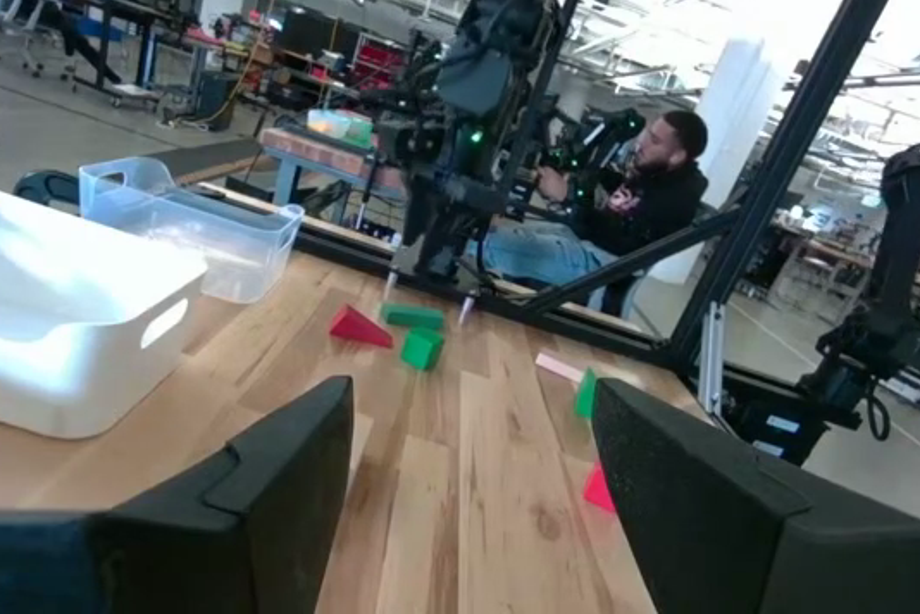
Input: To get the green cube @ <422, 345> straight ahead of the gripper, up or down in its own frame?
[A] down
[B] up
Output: A
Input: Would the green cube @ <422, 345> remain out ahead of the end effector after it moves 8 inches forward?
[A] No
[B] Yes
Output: B
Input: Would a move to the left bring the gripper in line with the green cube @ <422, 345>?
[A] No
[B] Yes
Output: B
